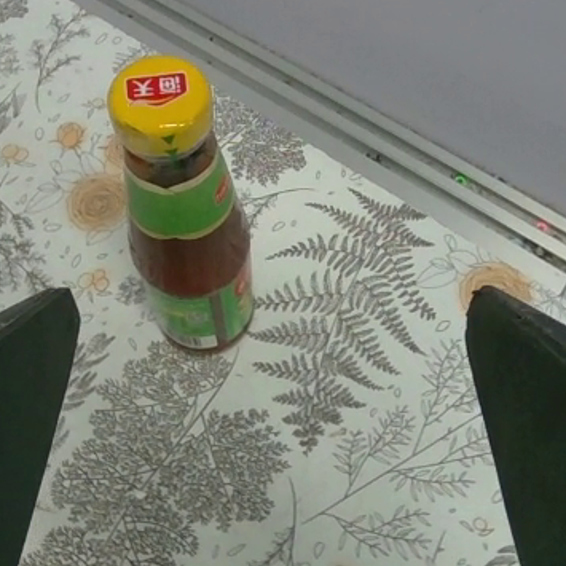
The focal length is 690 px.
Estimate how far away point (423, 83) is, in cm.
46.0
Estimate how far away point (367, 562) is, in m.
0.323
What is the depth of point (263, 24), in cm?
51.4
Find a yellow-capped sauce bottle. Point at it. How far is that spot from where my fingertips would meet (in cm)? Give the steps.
Where the fingertips would meet: pixel (269, 305), depth ≈ 14.9 cm
Yellow-capped sauce bottle: pixel (188, 220), depth ≈ 25.4 cm
Forward = object depth - fingertip depth = 25.4 - 14.9 = 10.5 cm
Right of the fingertips ≈ -3.0 cm
Down from the fingertips ≈ -1.8 cm
Distance = √(forward² + right² + down²) = √(10.5² + (-3.0)² + (-1.8)²) = 11.1 cm
